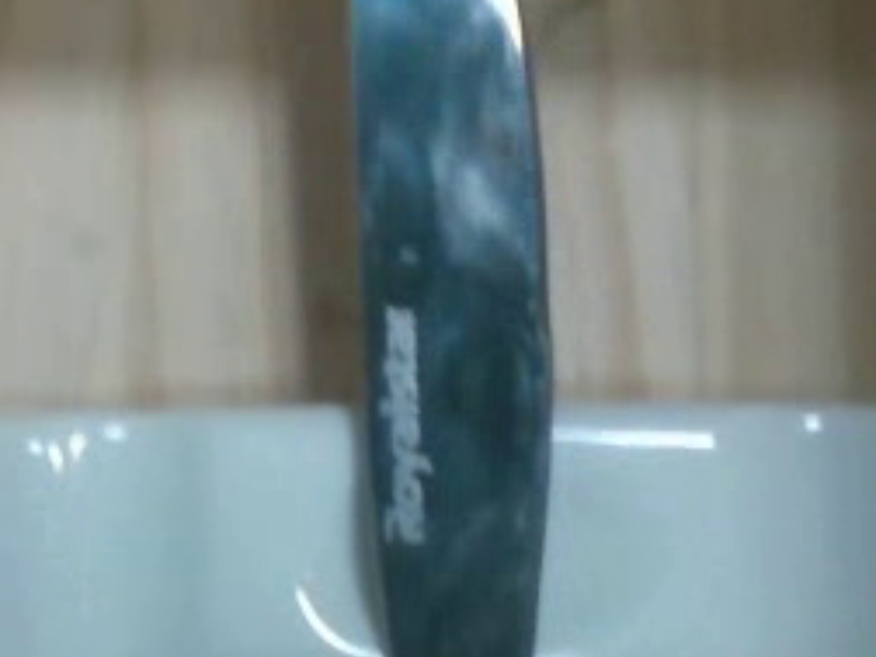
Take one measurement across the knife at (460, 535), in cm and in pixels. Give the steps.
Real size ≈ 1.8 cm
Edges: (368, 539), (545, 533)
Size in the image = √((545 - 368)² + (539 - 533)²) = 177 px
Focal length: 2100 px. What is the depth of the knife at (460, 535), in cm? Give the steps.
Distance from the camera = focal length × real size / size in the image = 2100 × 1.8 / 177 = 21.4 cm
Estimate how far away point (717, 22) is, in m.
0.24
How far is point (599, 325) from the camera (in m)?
0.23
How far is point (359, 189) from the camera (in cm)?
22.6
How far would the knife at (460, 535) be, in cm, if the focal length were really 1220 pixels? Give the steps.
Distance from the camera = focal length × real size / size in the image = 1220 × 1.8 / 177 = 12.4 cm
